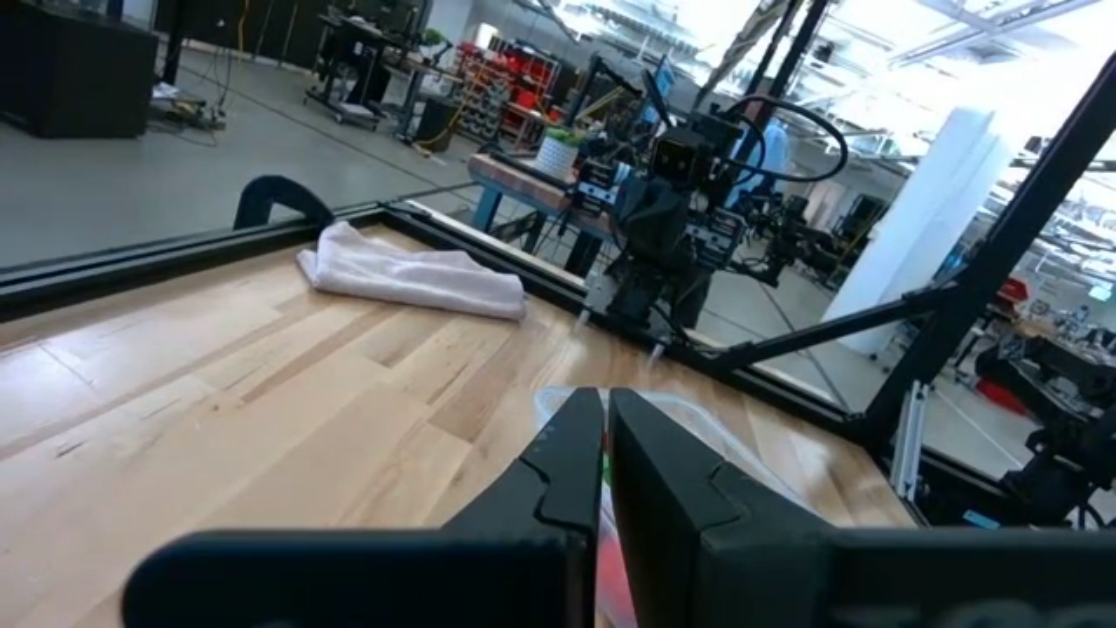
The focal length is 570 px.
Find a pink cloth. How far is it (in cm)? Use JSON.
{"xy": [358, 267], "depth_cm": 58.2}
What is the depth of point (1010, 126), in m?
3.72
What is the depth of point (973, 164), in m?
3.77
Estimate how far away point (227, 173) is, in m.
3.20
